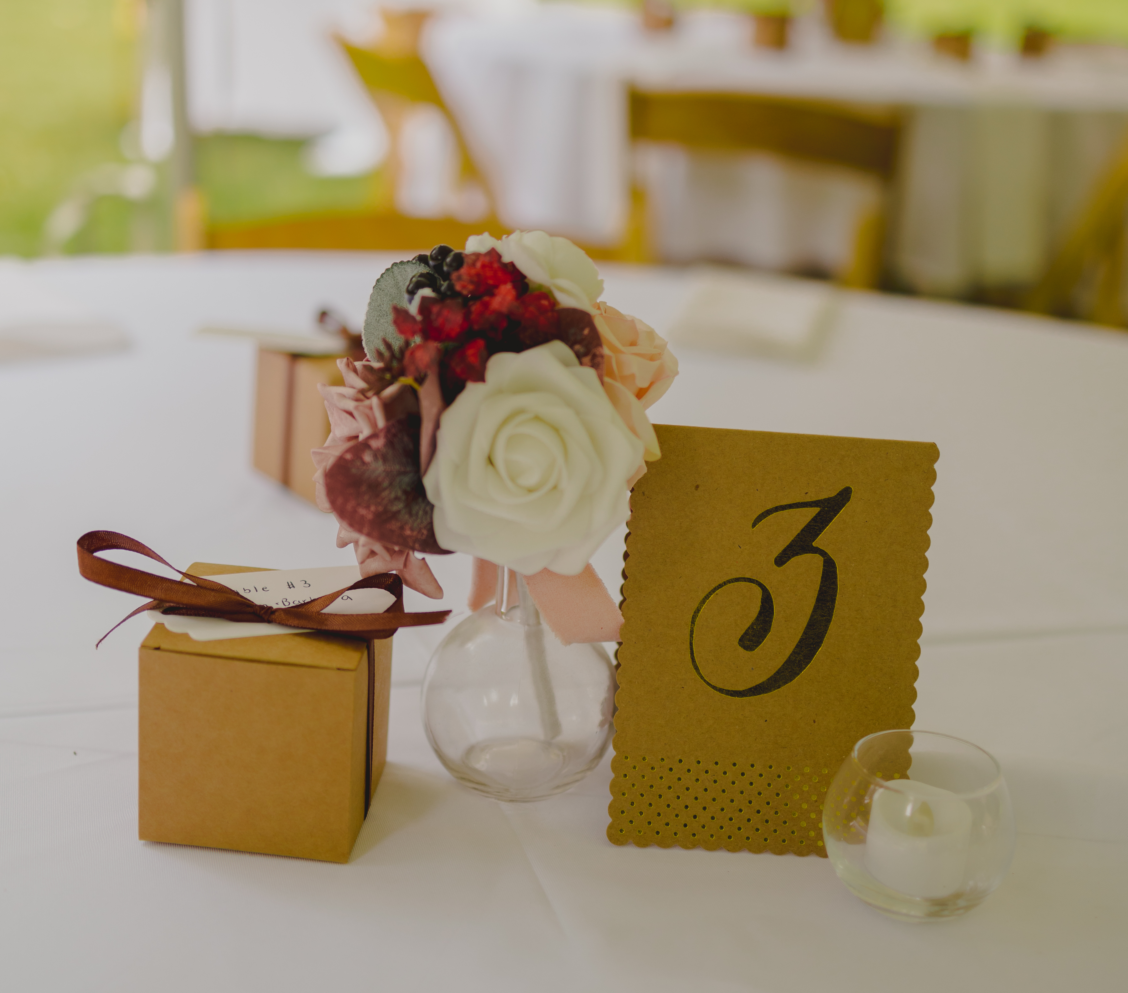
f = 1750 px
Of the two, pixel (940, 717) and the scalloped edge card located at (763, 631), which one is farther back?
Pixel (940, 717).
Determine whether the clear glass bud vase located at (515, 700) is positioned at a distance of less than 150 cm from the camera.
Yes.
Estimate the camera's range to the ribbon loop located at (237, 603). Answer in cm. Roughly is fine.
64 cm.
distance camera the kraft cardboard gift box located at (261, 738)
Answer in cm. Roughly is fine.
63 cm.
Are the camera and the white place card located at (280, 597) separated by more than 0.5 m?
Yes.
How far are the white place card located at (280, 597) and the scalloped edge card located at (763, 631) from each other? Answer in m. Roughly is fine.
0.18 m.
